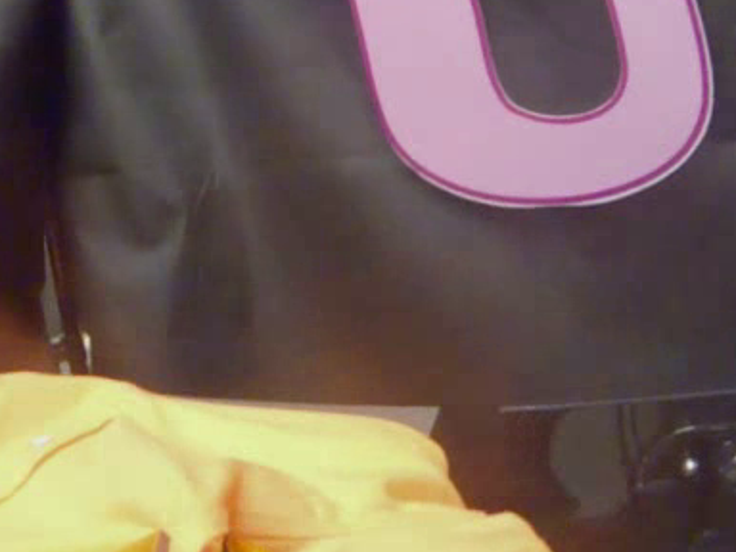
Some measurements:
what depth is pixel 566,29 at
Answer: Along the camera's viewing axis, pixel 566,29 is 41.5 centimeters out.
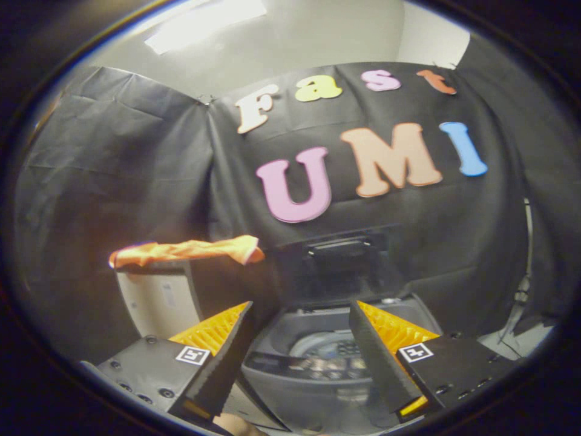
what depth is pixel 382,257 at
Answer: Along the camera's viewing axis, pixel 382,257 is 45.3 centimeters out.
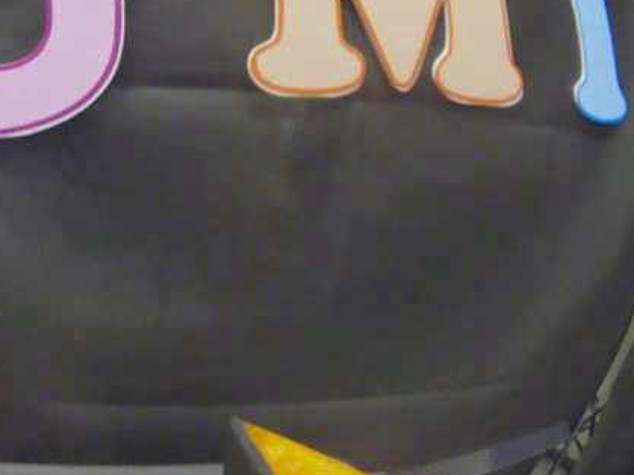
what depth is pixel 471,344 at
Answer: Along the camera's viewing axis, pixel 471,344 is 59.3 centimeters out.
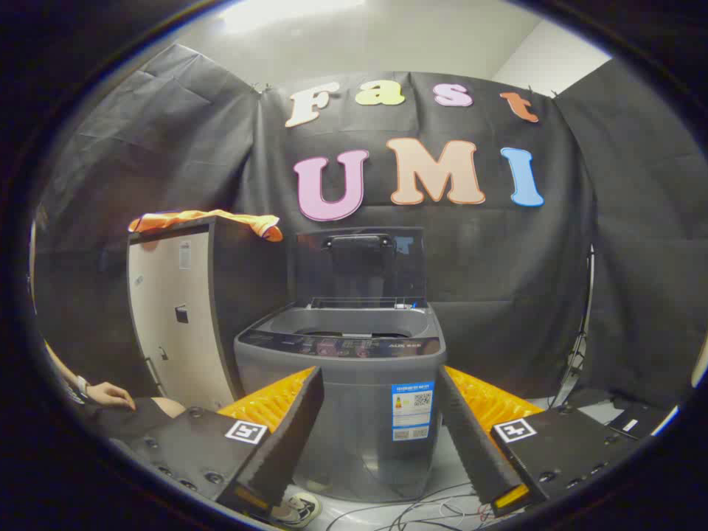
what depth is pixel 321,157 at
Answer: Along the camera's viewing axis, pixel 321,157 is 84.0 centimeters out.
